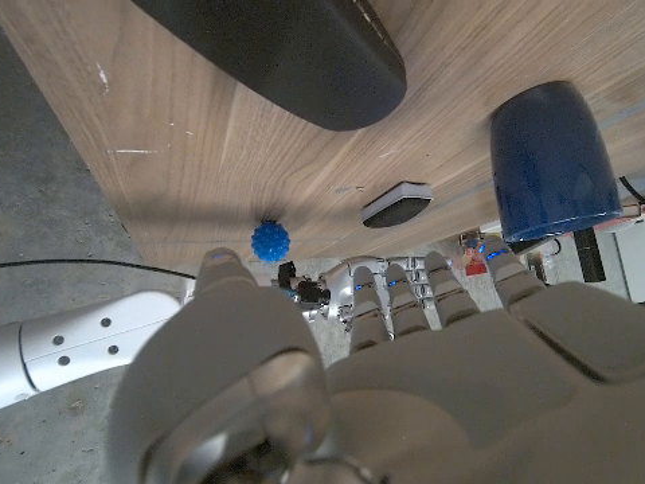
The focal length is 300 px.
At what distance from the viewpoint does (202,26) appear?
0.127 m

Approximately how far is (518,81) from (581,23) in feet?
0.156

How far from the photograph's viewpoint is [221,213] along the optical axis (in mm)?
435

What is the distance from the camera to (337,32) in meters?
0.134

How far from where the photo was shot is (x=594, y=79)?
227mm

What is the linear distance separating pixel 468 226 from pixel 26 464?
999 millimetres

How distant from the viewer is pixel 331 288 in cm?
41.1

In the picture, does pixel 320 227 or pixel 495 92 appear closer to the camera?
pixel 495 92

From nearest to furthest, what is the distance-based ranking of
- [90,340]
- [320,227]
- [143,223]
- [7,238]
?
[90,340], [143,223], [320,227], [7,238]

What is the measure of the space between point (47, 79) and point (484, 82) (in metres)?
0.283

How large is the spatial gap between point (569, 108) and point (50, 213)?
89.5 centimetres

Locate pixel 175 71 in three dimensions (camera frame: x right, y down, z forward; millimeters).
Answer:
(-87, -93, 191)

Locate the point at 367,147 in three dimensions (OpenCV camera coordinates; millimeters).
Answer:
(46, -86, 297)

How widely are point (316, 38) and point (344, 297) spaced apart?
316 mm

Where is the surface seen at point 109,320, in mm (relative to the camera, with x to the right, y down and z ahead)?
(-203, 70, 302)

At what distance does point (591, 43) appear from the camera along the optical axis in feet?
0.631

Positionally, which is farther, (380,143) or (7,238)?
(7,238)

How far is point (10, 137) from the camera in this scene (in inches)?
26.90

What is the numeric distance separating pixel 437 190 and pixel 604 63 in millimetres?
232

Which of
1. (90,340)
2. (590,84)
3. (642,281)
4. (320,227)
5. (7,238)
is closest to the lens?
(590,84)

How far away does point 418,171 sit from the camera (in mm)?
366

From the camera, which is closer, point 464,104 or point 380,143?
point 464,104

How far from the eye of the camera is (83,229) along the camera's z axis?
0.702 meters
